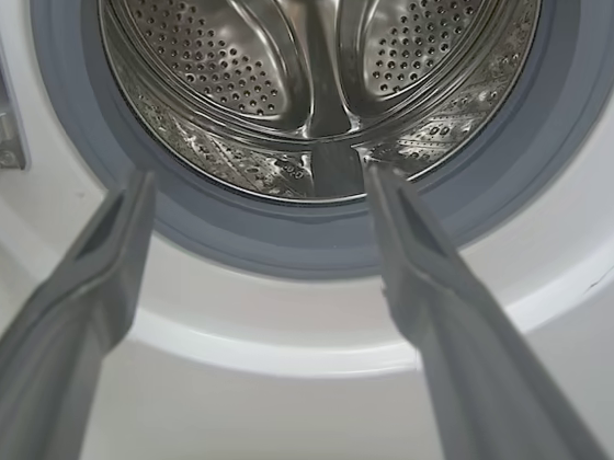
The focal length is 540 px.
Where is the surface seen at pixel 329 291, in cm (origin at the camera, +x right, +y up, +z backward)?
(1.6, -4.6, -42.5)

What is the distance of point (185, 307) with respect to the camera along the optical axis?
1.411 feet

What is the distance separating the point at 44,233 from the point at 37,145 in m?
0.073

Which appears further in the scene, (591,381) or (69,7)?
(591,381)

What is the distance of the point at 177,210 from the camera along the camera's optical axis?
0.376 m

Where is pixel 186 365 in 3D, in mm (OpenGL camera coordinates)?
(-96, -106, -441)

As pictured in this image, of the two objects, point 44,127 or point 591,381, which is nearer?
point 44,127

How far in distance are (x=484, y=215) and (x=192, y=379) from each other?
25.9cm

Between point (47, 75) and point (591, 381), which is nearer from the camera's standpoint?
point (47, 75)

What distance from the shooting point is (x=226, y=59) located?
0.694m

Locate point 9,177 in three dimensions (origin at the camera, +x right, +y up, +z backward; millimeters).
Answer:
(-202, 34, -354)

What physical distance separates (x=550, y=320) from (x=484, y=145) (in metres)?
0.134

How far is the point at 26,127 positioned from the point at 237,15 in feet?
1.286

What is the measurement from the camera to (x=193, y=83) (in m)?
0.712

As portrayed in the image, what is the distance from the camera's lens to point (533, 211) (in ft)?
1.252

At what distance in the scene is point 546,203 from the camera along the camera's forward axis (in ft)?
1.240

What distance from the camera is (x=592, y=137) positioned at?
0.349m

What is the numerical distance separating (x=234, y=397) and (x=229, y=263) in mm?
128

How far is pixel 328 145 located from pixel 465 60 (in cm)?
21.1

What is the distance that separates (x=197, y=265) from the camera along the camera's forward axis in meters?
0.407

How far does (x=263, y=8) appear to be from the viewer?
0.647 m
